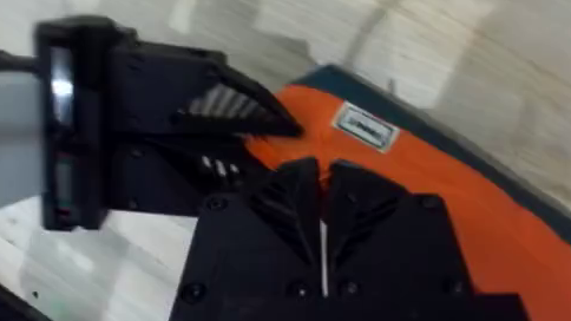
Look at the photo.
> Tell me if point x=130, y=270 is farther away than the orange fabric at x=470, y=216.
Yes
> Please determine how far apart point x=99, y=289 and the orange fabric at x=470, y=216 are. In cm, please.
It's about 37.2 cm.
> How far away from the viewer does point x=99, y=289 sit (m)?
0.450 m.
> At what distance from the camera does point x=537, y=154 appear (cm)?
It's about 26.7 cm away.
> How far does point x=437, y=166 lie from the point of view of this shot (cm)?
The camera is 24.2 cm from point x=437, y=166.
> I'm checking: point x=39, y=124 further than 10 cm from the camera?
Yes
